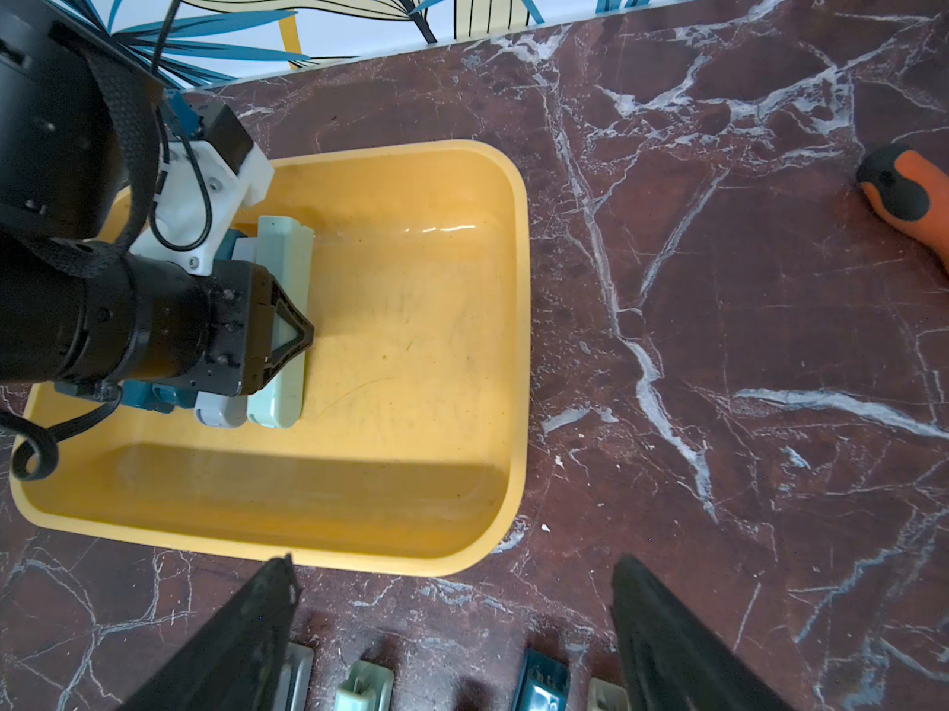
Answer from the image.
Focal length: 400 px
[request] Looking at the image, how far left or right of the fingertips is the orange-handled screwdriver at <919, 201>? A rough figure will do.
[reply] right 28 cm
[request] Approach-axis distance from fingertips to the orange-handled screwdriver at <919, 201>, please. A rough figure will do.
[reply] 19 cm
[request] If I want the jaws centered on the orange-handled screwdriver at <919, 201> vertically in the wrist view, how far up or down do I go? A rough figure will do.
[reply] up 5 cm
